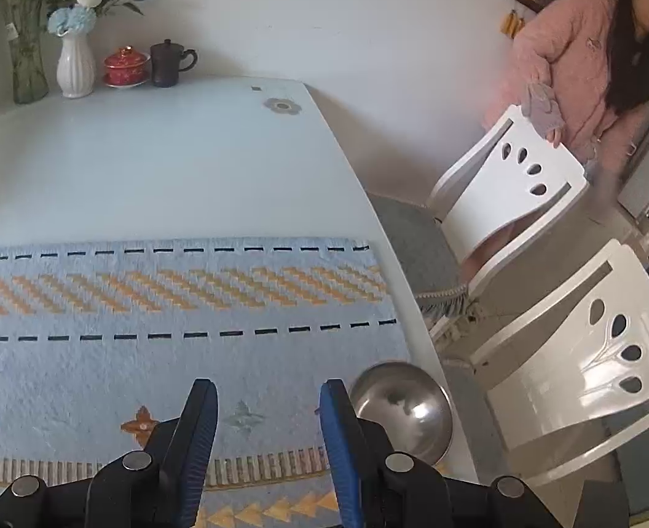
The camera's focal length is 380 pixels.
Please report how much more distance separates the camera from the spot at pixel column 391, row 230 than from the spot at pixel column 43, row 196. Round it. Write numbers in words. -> Twenty-six inches.
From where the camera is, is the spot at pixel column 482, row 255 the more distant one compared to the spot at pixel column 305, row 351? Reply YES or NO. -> YES.
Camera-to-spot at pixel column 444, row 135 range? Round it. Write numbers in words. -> Forty-six inches.
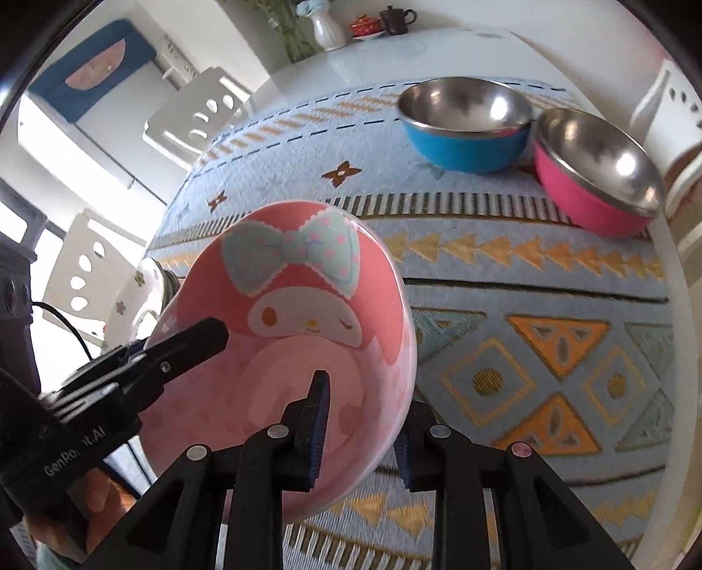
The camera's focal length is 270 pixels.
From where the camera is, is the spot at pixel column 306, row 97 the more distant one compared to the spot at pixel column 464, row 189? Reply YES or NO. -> YES.
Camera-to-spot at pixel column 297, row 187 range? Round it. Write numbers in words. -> Eleven inches.
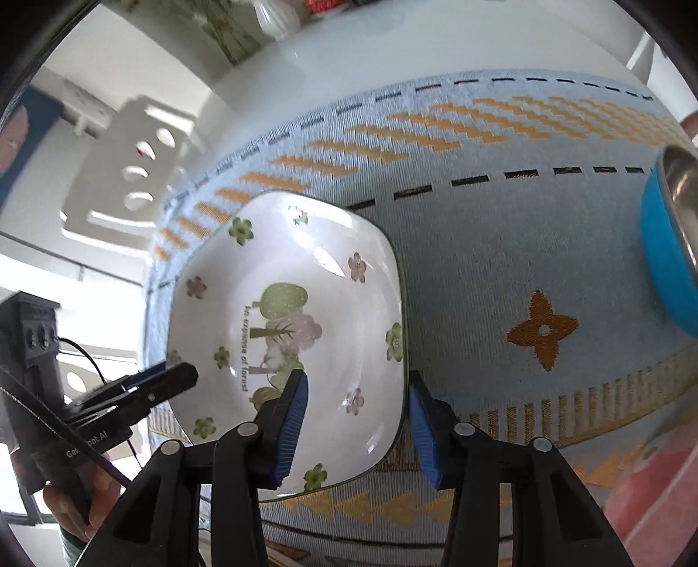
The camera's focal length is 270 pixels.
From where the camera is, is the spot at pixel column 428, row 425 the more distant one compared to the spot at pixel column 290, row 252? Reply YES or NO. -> NO.
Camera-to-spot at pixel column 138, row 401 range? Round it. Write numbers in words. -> Five inches.
